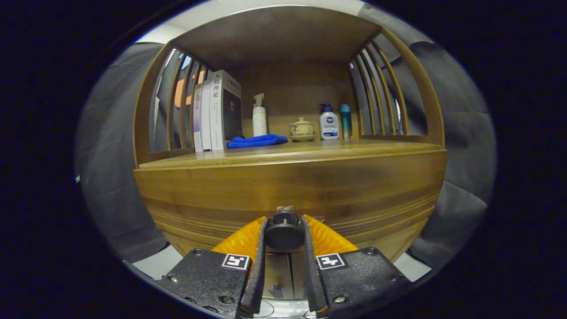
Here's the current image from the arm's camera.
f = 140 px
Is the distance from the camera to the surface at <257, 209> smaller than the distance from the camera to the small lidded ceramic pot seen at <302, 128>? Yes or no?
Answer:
Yes.
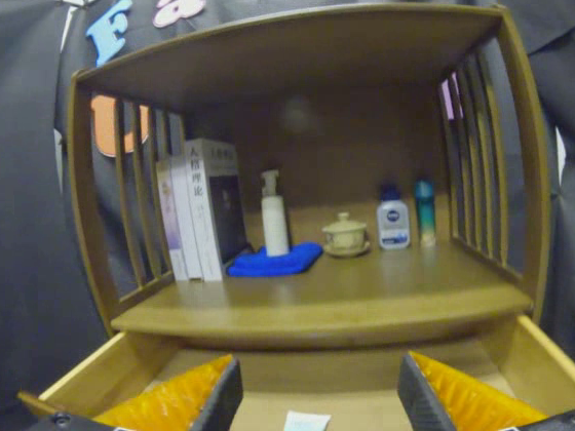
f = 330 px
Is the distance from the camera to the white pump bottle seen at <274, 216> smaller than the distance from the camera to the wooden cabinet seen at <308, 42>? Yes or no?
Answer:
No.
